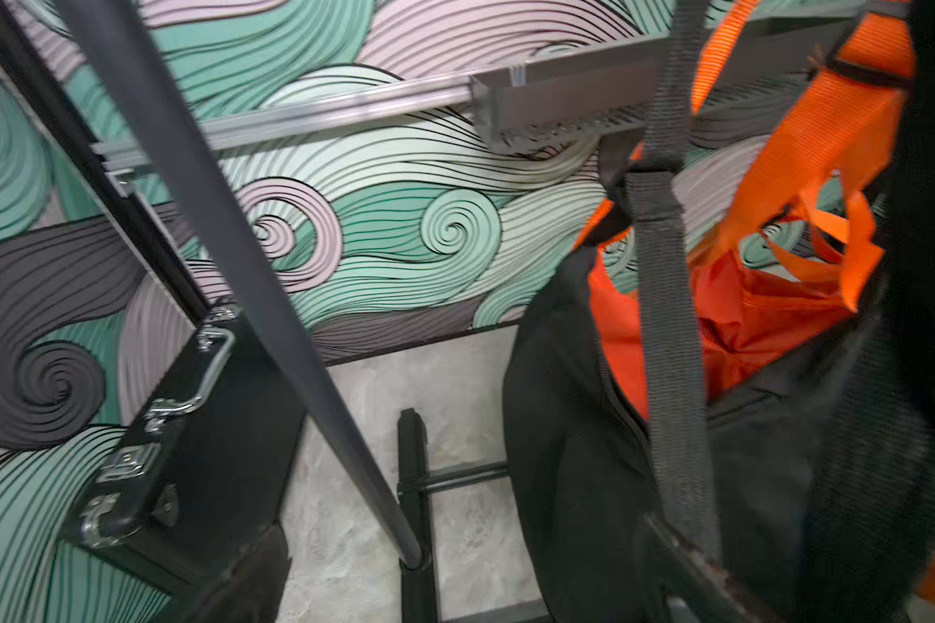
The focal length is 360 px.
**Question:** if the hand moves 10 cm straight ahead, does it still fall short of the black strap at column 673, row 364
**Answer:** No

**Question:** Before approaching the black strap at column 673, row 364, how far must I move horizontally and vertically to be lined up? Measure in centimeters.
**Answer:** Right: 8.5 cm, up: 1.0 cm

